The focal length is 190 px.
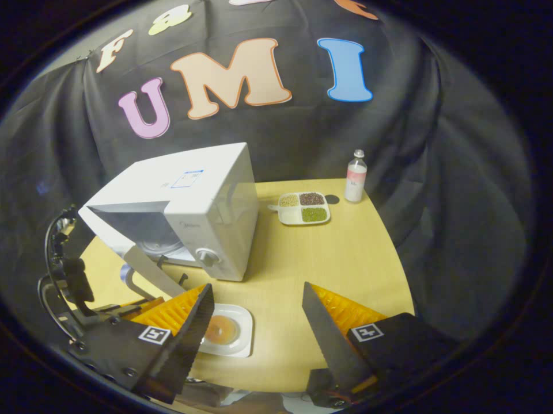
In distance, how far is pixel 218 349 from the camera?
0.244 m

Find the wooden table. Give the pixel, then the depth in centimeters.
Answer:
(349, 259), 40.0 centimeters

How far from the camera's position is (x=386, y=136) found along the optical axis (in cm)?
54.1

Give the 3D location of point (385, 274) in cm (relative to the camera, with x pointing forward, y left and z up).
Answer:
(34.1, -25.5, -17.0)

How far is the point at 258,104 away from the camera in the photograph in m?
0.510

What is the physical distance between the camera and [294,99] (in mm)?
496

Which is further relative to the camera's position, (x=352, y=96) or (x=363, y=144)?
(x=363, y=144)

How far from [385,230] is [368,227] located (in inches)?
2.10

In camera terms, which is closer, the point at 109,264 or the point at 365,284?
the point at 365,284

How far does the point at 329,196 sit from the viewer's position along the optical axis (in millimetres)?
608

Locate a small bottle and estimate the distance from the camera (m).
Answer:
[356, 176], 0.500 m

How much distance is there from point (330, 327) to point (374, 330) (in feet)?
0.089

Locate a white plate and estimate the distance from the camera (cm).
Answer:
[244, 344], 25.5 cm

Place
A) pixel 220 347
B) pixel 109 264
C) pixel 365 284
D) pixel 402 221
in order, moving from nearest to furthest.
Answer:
pixel 220 347
pixel 365 284
pixel 109 264
pixel 402 221

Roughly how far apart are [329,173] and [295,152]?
0.532 ft

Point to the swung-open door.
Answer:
[156, 271]

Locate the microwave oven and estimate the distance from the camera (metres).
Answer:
[193,210], 0.241 metres

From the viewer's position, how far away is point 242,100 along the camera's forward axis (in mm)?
499

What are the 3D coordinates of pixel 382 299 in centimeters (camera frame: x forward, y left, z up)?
(29.4, -23.1, -21.5)

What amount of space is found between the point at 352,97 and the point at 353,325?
2.154 ft

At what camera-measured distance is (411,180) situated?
0.637m

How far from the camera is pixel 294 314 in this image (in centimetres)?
30.8
